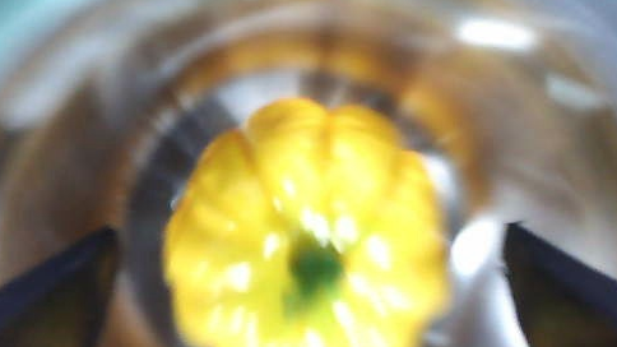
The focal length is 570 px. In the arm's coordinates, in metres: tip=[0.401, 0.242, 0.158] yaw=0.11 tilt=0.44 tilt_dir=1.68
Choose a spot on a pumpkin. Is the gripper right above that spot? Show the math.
Pumpkin: at (310, 294)
Going straight down, the gripper lands at: (313, 234)
Error right in the picture ≈ 0.000 m
Error up in the picture ≈ -0.015 m
Picture right, in the arm's axes = (cos(yaw), sin(yaw)) = (cos(0.11), sin(0.11)) = (0.994, 0.110)
Picture up, in the arm's axes = (-sin(yaw), cos(yaw)) = (-0.110, 0.994)
Move = error right * picture right + error up * picture up = 0.000 * (0.994, 0.110) + (-0.015) * (-0.110, 0.994) = (0.002, -0.015) m
Goal = tip + move = (0.401, 0.242) + (0.002, -0.015) = (0.403, 0.227) m
Length of the move = sqrt(0.002^2 + (-0.015)^2) = 0.015 m
Lined up (within 0.02 m)? 0.015 < 0.02, so yes
